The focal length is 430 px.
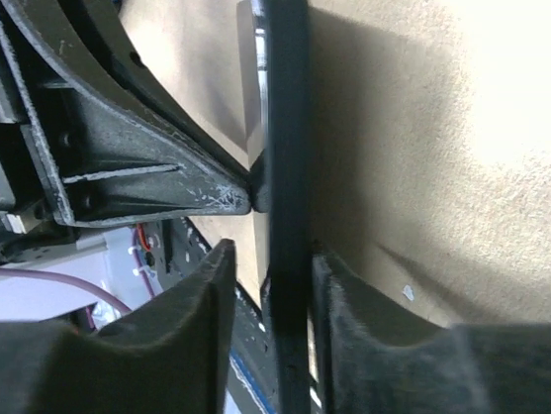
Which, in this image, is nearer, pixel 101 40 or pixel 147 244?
pixel 101 40

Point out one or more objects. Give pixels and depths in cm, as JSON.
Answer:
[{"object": "case", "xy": [287, 107], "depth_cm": 11.6}]

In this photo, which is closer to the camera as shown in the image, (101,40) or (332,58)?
(332,58)

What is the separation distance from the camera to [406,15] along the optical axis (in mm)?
119

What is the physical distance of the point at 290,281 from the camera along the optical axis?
0.134 meters

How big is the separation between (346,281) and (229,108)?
0.150m

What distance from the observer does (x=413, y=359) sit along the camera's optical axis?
0.141 ft

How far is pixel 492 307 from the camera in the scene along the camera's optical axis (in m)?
0.120

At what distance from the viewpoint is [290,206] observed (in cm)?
12.7

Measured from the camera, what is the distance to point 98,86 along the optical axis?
0.528 feet

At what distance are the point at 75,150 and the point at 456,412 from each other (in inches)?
7.20

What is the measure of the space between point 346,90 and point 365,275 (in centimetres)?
7.0

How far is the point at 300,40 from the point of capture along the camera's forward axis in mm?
111

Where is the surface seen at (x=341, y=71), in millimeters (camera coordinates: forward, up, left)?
(147, 46, -23)

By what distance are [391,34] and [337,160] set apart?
0.167ft

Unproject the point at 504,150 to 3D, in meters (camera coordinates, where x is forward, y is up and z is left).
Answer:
(0.105, 0.014, -0.056)

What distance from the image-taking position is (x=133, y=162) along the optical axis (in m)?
0.183

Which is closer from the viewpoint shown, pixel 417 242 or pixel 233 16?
pixel 417 242
